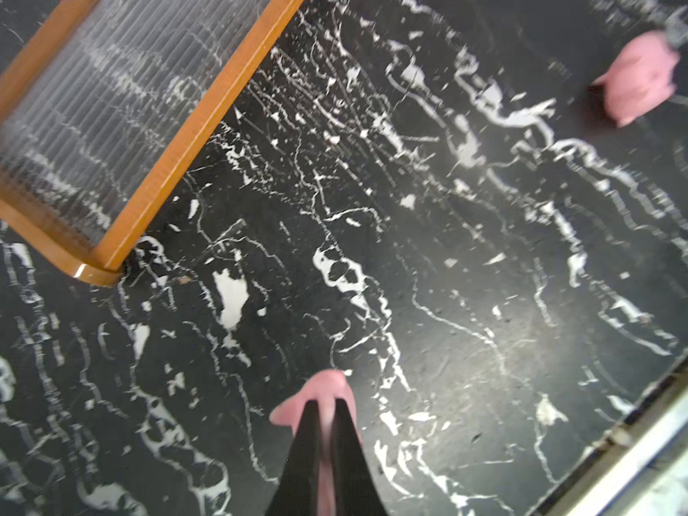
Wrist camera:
**Question:** Given point [566, 55] and point [119, 465], return the one farther from the camera. Use a full sentence.
**Answer:** Of the two, point [566, 55] and point [119, 465], the farther is point [566, 55].

**Question:** Calculate the distance from point [566, 55] to point [78, 160]. [cm] Use a full sentence.
**Answer:** The estimated distance from point [78, 160] to point [566, 55] is 40.3 centimeters.

**Question:** Checking: how far is point [366, 202] from point [644, 68]? [cm] Use a full sentence.
**Answer:** A string stretched from point [366, 202] to point [644, 68] would measure 19.7 centimeters.

**Question:** Checking: how far is point [78, 160] from my camera right now? [cm] Use a full sentence.
**Answer:** Looking through the camera, point [78, 160] is about 22.7 centimeters away.

**Question:** Judging from the image, how far is point [269, 487] from point [355, 347]? [cm] Use a full sentence.
**Answer:** Taking depth into account, point [269, 487] and point [355, 347] are 10.2 centimeters apart.

**Question:** If I'm looking through this camera, how far away is point [269, 487]? [cm] Use a full sentence.
**Answer:** Point [269, 487] appears at a camera distance of 19.0 centimeters.

**Question:** Is the separation between point [644, 68] and the camera under 8 centimeters?
**Answer:** Nope.

**Question:** What depth does the camera see point [355, 347] at? [cm] Use a full sentence.
**Answer:** Point [355, 347] lies at roughly 20.3 centimeters from the camera.

